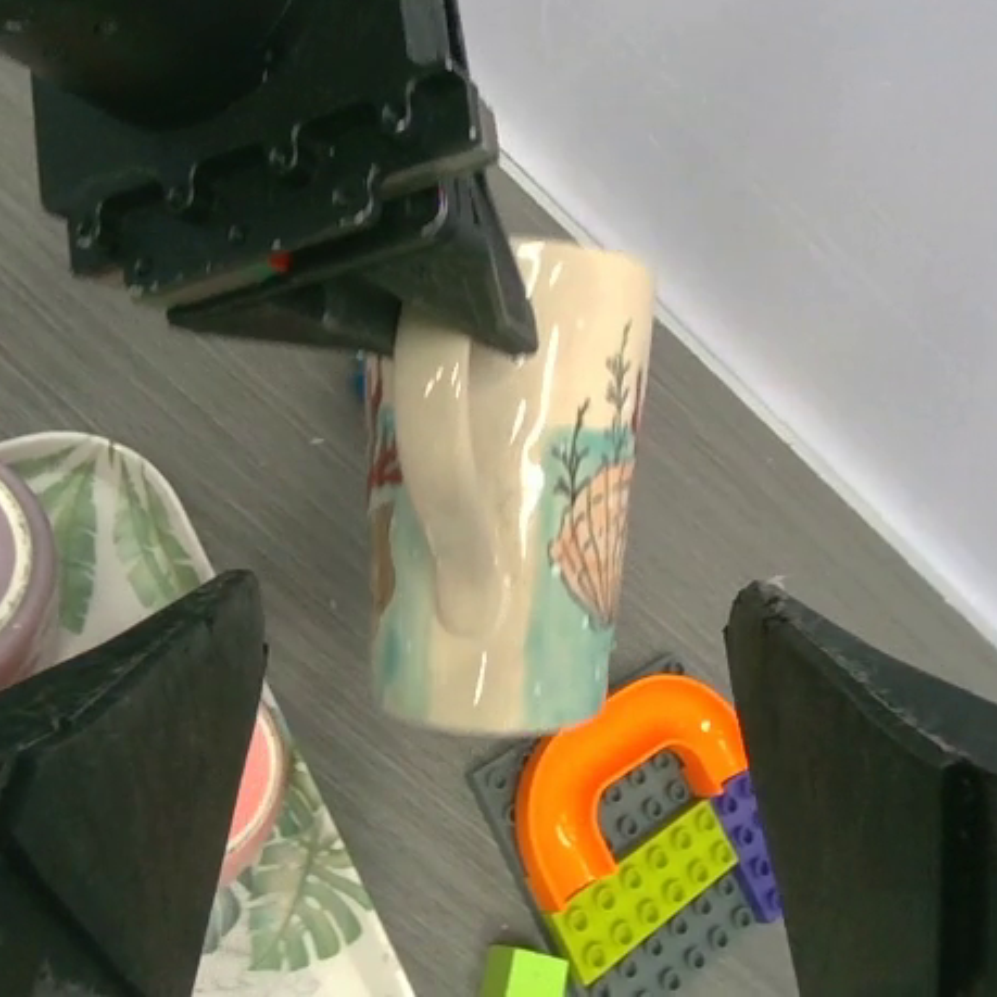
If you guide a person facing the camera toward the leaf-print tray at x=296, y=941 by clock directions, with 12 straight ahead, is it closer to 3 o'clock or 9 o'clock?
=> 3 o'clock
Is a small rightward camera yaw a good way to centre the leaf-print tray at x=296, y=941?
=> No
